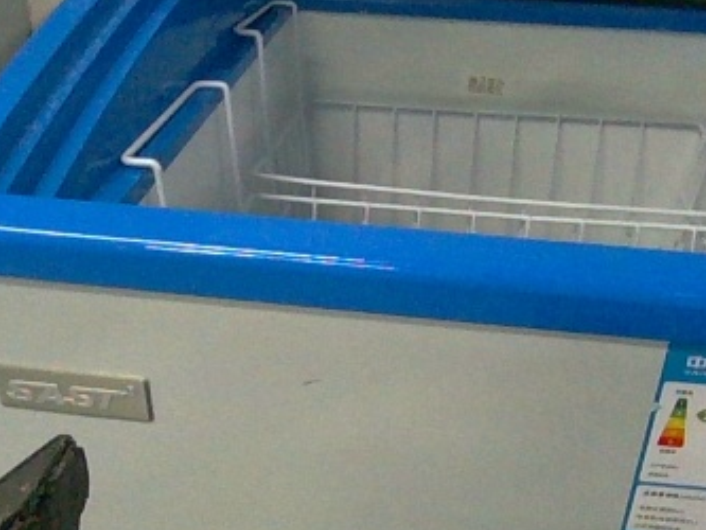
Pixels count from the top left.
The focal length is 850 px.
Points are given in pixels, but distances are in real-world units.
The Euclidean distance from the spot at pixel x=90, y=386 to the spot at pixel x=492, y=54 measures 22 inches.
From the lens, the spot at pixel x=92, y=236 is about 13 inches away.
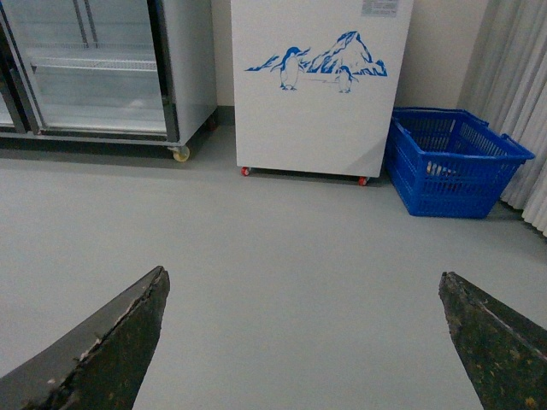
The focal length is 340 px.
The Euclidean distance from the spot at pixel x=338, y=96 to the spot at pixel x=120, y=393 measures 43 inches.
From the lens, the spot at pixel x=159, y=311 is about 4 inches away.
